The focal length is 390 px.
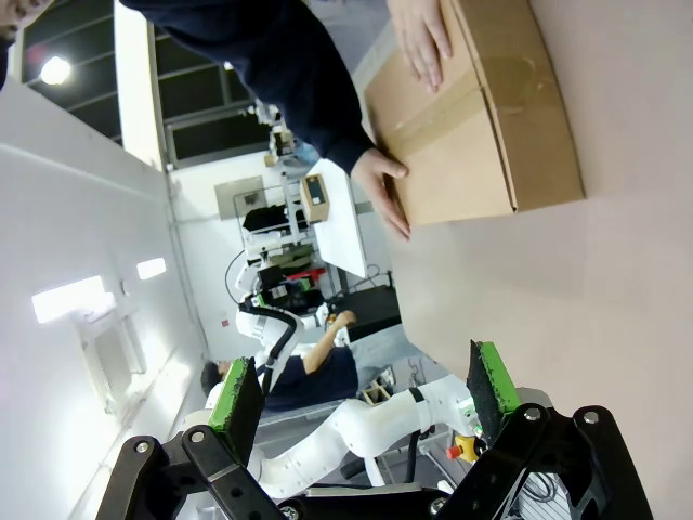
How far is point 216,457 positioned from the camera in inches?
3.86

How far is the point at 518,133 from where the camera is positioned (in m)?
0.332

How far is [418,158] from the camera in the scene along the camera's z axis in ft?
1.661

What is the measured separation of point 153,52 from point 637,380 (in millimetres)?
6117

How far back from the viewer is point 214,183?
5.151 m

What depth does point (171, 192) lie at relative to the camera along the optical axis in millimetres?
4957

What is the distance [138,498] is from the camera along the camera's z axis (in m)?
0.083

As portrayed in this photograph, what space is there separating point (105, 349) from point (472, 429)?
244.3 cm

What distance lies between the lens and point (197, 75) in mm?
4925

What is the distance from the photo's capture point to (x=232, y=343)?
533.9cm

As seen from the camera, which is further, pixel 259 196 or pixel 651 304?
pixel 259 196

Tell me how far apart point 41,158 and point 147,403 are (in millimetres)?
1968

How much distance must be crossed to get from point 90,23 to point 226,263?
164.09 inches

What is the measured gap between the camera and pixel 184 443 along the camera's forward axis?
10.4 centimetres

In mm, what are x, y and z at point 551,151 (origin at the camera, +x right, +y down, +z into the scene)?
(203, -116, 344)

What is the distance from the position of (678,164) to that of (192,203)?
214.36 inches

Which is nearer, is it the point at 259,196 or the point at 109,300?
the point at 109,300

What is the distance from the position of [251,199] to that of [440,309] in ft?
15.951

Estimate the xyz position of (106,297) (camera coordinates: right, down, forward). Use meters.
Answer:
(-1.791, 0.216, 2.560)

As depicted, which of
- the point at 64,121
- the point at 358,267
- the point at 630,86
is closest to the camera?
the point at 630,86

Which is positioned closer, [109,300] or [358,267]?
[358,267]

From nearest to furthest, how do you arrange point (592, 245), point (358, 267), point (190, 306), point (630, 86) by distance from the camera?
1. point (630, 86)
2. point (592, 245)
3. point (358, 267)
4. point (190, 306)

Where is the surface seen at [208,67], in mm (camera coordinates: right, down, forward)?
(-2008, -2906, 4966)
